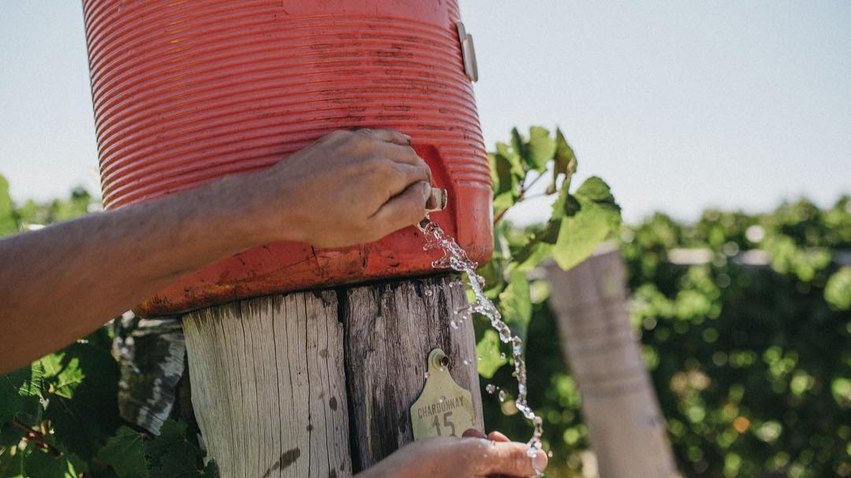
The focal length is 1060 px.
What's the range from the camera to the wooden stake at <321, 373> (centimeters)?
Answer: 73.4
